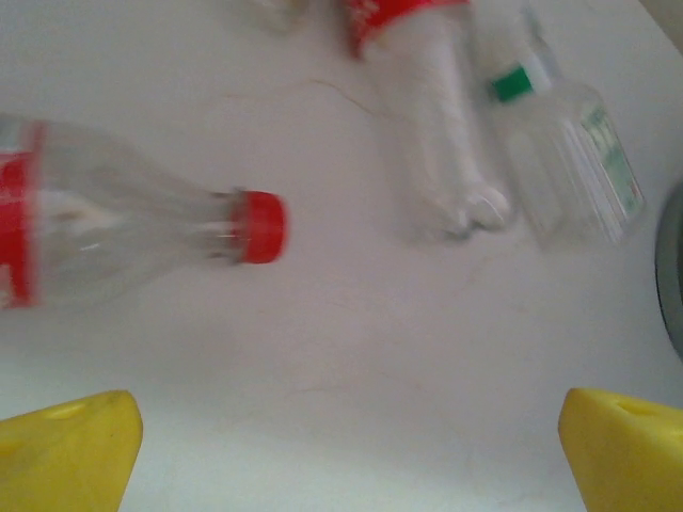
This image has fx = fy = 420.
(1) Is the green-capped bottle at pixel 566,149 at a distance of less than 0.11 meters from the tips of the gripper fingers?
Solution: nope
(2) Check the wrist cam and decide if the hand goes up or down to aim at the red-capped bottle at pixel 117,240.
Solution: up
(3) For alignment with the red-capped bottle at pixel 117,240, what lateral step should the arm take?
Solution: left: 0.075 meters
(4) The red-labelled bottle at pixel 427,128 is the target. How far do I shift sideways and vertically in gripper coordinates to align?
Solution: right: 0.042 meters, up: 0.037 meters
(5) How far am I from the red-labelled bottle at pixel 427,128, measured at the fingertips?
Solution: around 0.168 meters
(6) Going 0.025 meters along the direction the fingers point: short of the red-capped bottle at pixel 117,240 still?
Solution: yep
